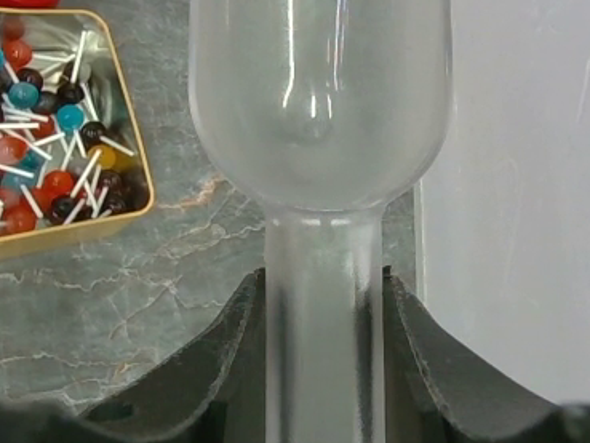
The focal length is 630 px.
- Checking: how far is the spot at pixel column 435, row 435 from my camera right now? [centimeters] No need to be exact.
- 6 cm
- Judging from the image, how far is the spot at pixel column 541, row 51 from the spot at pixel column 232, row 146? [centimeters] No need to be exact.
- 42 cm
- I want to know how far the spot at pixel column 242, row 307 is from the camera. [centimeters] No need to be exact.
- 12 cm
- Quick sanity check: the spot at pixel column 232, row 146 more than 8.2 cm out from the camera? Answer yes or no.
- yes
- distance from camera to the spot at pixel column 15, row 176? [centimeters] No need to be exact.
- 32 cm
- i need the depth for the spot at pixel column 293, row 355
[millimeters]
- 128 mm
